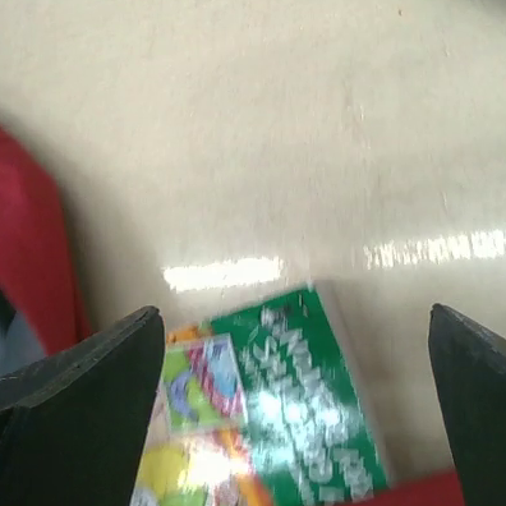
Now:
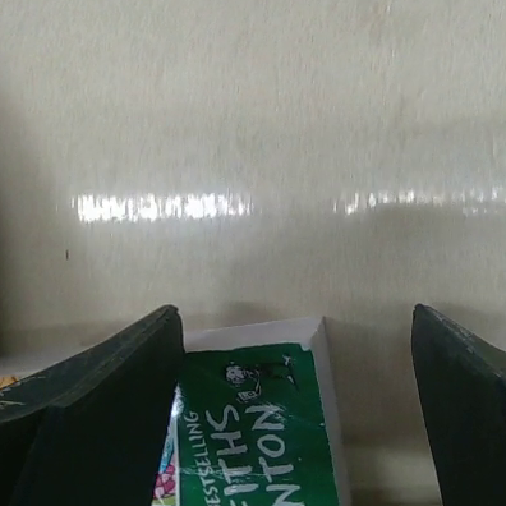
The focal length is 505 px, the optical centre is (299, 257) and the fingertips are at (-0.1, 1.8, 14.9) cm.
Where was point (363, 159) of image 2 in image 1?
[356, 219]
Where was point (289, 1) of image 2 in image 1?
[296, 119]
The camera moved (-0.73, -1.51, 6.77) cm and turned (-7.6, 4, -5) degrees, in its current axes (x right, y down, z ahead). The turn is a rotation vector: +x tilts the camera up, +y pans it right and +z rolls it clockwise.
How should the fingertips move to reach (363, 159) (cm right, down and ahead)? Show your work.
Same point in image 1: (356, 219)
Lens distortion: small
Without the rotation = (356, 219) rotated by (7.6, -4, 5) degrees = (327, 155)
Shift in x = 327 − 363 = -36 px
Pixels from centre = 327 − 299 = 28 px
Depth = (focal length × move right − pixels from centre × move ahead) / shift = (505 × (-0.73) − 28 × 6.77) / (-36) = (-368.65 − 189.56) / (-36) = -558.21 / (-36) = 15.5 cm
Right of the camera = (x − centre x) × depth / focal length = (363 − 299) × 15.5 / 505 = 2.0 cm
Down from the camera = (y − centre y) × depth / focal length = (159 − 257) × 15.5 / 505 = -3.0 cm
From the fingertips = (right, down, depth) − fingertips = (2.0, -3.0, 15.5) − (-0.1, 1.8, 14.9) = (2.1, -4.8, 0.6) cm
Would the fingertips close on that exact spot? no
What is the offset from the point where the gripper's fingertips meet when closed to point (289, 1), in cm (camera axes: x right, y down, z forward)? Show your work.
Same point in image 1: (296, 119)
Lens distortion: small
Without the rotation = (296, 119) rotated by (7.6, -4, 5) degrees = (275, 42)
Shift in y = 42 − 1 = 41 px
Pixels from centre = 42 − 257 = -215 px
Depth = (focal length × move down − pixels from centre × move ahead) / shift = (505 × (-1.51) − (-215) × 6.77) / 41 = (-762.55 − (-1455.55)) / 41 = 693 / 41 = 16.9 cm
Right of the camera = (x − centre x) × depth / focal length = (289 − 299) × 16.9 / 505 = -0.3 cm
Down from the camera = (y − centre y) × depth / focal length = (1 − 257) × 16.9 / 505 = -8.6 cm
From the fingertips = (right, down, depth) − fingertips = (-0.3, -8.6, 16.9) − (-0.1, 1.8, 14.9) = (-0.2, -10.4, 2.0) cm
Would the fingertips close on that exact spot? no
